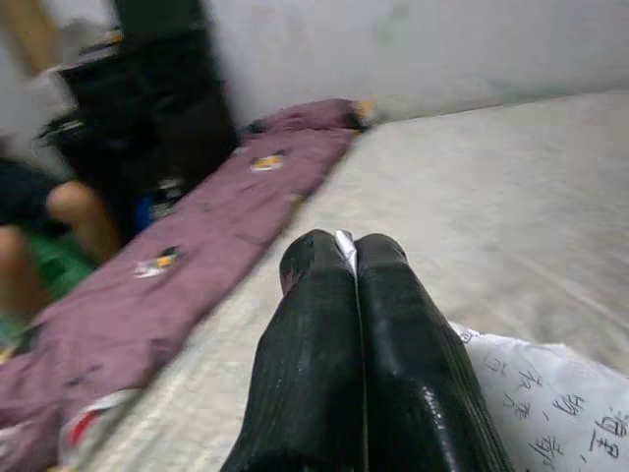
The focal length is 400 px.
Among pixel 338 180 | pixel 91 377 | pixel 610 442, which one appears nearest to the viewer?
pixel 610 442

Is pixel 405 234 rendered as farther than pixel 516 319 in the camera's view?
Yes

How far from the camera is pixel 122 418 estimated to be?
57.6 cm

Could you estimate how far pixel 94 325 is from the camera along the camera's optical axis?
0.774 m

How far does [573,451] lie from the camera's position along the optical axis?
0.267ft

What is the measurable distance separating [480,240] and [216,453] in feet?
1.613

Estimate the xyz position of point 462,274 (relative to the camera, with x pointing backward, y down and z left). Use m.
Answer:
(-0.591, 0.063, -0.221)

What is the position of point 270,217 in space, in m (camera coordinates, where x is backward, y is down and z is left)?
(-0.904, -0.034, 0.099)

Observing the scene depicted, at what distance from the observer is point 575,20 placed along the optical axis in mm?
924

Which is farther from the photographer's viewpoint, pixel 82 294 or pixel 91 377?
pixel 82 294

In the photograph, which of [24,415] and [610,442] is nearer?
[610,442]

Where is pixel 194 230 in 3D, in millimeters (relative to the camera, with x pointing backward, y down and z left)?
(-975, -5, 294)

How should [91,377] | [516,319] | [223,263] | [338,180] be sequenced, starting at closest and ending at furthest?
[516,319] → [91,377] → [223,263] → [338,180]

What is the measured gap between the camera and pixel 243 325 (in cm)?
66.0

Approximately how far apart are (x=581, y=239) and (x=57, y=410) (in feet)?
2.596

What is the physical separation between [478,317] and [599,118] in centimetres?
62.7

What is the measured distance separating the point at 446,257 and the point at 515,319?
0.517 ft

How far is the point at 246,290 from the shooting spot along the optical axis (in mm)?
742

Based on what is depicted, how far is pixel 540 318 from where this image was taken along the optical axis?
48.9 centimetres

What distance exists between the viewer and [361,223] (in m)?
0.803

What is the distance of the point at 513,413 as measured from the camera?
8.7cm

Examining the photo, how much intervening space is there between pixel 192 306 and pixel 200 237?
25.8 cm

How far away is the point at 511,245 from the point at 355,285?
61.0cm
